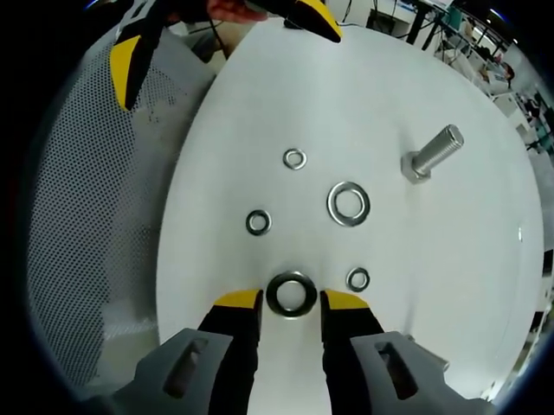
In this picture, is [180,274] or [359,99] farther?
[359,99]

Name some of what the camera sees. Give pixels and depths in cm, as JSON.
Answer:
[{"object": "large bolt", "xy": [432, 155], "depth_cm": 10.4}]

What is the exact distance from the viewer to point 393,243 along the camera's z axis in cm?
12.8

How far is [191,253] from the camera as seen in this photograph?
0.132m

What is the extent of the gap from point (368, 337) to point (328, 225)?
0.291 feet

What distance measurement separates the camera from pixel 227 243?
0.133 metres

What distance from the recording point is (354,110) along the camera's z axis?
0.522 ft

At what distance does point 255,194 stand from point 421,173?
0.475 ft

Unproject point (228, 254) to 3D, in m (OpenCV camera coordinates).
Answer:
(-0.041, 0.032, 0.131)

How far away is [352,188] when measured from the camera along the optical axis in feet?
0.455

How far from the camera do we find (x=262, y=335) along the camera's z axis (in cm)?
11.5

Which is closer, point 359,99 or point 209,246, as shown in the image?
point 209,246

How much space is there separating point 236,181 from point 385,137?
0.146 m

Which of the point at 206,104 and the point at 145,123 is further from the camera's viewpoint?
the point at 206,104

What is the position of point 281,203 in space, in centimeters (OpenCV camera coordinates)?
(-0.1, -0.6, 13.8)

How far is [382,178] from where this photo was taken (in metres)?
0.141

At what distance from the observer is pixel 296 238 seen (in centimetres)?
13.2

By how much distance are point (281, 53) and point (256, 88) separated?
96mm
